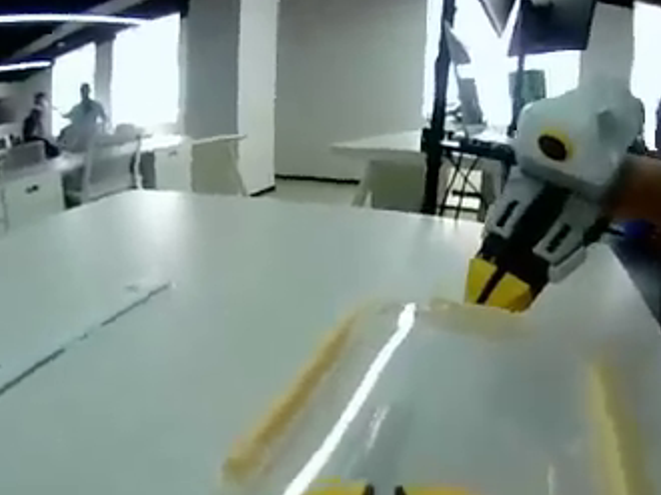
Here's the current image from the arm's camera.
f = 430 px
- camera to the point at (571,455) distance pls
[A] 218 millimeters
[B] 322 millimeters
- [A]
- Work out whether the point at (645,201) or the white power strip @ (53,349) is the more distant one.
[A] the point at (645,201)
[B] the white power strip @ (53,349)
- [B]
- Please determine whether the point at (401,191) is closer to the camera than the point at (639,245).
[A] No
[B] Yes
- [A]
